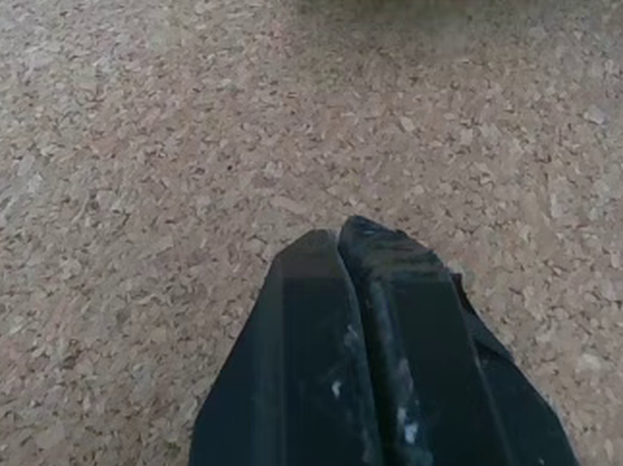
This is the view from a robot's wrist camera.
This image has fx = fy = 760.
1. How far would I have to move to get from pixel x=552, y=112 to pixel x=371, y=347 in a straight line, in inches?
2.8 inches.
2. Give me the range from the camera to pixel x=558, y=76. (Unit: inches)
5.2 inches.
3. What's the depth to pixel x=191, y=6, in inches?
5.5 inches.
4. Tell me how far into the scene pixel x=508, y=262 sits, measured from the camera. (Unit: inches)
4.3 inches.
